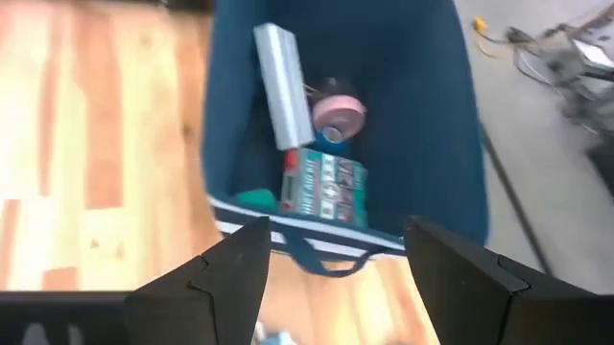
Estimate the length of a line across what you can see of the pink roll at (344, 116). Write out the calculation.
Actual size: about 8.8 cm
Opposite edges: (314, 108), (364, 122)
Apparent size = sqrt((364 - 314)^2 + (122 - 108)^2) = 52 px
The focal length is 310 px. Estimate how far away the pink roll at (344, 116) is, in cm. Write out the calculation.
Distance from the camera = focal length * actual size / apparent size = 310 * 8.8 / 52 = 52.5 cm
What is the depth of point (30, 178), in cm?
41.9
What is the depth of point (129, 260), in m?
0.42
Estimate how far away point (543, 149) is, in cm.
237.1
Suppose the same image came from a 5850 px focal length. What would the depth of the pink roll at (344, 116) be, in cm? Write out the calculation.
Distance from the camera = focal length * actual size / apparent size = 5850 * 8.8 / 52 = 990.0 cm
